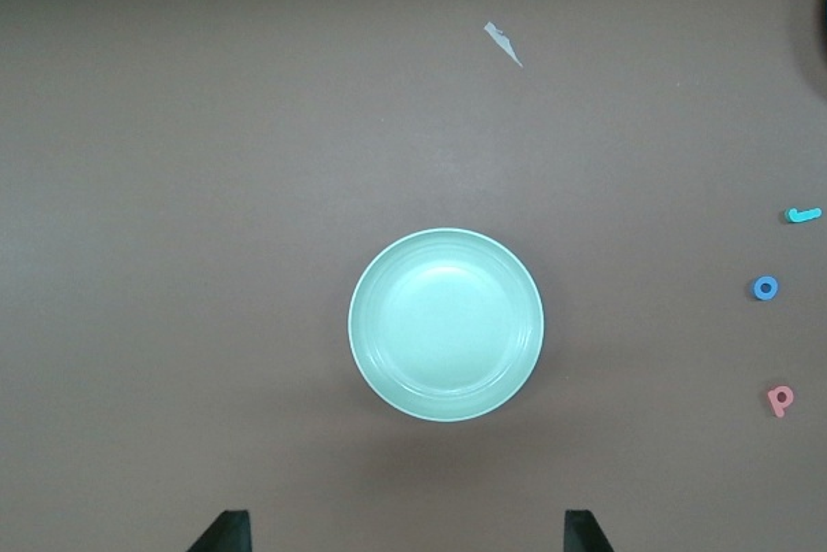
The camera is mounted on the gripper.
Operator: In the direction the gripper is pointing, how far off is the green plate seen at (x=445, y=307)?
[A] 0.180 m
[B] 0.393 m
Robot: B
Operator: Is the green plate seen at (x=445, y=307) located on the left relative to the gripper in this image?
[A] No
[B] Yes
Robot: A
